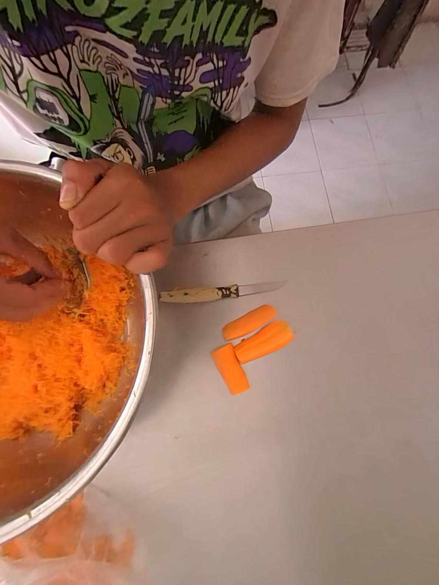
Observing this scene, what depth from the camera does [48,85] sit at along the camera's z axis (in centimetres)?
21.6

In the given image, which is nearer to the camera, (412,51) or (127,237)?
(127,237)

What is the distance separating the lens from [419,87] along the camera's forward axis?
55.69 inches

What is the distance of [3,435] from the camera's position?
26.7 cm

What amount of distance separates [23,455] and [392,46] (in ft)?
5.58

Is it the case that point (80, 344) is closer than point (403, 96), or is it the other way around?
point (80, 344)

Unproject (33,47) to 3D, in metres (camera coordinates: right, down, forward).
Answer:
(-0.137, -0.181, 0.192)

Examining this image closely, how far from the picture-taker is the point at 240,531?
114.9 centimetres

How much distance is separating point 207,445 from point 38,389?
4.389 feet

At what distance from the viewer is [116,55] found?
22.2 centimetres

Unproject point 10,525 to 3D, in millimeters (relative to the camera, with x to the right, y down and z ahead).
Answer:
(-140, 156, 173)

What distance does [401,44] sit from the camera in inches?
42.45

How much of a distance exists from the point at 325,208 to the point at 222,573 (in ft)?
5.41

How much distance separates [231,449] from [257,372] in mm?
421

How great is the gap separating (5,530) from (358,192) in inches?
58.85

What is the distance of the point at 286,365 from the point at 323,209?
2.740 ft

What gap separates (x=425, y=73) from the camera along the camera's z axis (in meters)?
1.43

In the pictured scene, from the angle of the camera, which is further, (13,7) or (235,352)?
(235,352)

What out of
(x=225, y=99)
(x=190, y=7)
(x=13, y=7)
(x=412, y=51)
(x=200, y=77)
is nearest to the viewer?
(x=13, y=7)

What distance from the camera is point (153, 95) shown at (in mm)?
256

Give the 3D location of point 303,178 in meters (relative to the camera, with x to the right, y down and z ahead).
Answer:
(0.425, -0.575, 1.311)

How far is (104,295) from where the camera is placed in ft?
0.97

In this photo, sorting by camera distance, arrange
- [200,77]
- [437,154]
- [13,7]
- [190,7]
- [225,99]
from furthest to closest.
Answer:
[437,154], [225,99], [200,77], [190,7], [13,7]
